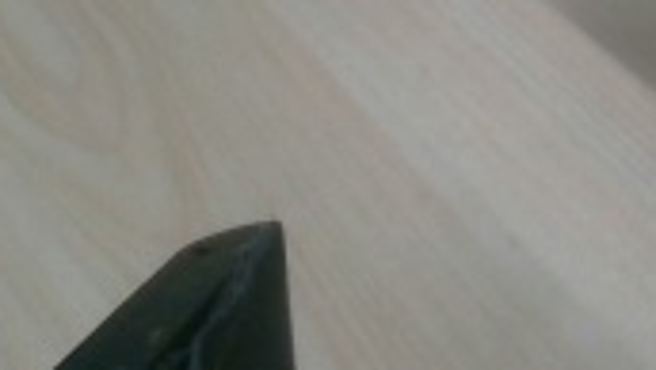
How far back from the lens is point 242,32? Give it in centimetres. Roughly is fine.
Somewhere near 20 centimetres.
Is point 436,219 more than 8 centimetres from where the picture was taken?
Yes.
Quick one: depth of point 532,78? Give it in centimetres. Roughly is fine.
I'd say 18 centimetres.
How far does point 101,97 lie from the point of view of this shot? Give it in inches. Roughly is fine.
Roughly 8 inches from the viewpoint.
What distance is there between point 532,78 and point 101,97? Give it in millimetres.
Around 99 millimetres.
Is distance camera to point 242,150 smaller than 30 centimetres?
Yes.
